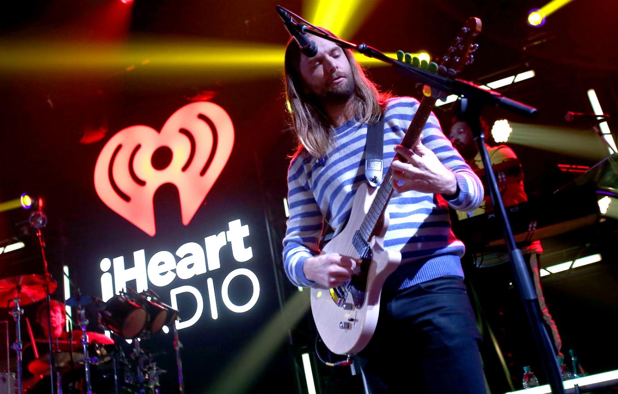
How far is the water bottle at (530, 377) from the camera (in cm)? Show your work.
Endpoints: (529, 366), (529, 388)
Real size: about 18.9 cm
Apparent size = 388 - 366 = 22 px
Focal length: about 540 px
Depth = focal length * real size / apparent size = 540 * 18.9 / 22 = 463.9 cm
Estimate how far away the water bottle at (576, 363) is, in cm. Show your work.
Endpoints: (568, 350), (582, 376)
Real size: about 25.6 cm
Apparent size = sqrt((582 - 568)^2 + (376 - 350)^2) = 30 px
Depth = focal length * real size / apparent size = 540 * 25.6 / 30 = 460.8 cm
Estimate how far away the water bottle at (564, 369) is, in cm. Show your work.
Endpoints: (560, 355), (568, 379)
Real size: about 20.4 cm
Apparent size = sqrt((568 - 560)^2 + (379 - 355)^2) = 25 px
Depth = focal length * real size / apparent size = 540 * 20.4 / 25 = 440.6 cm
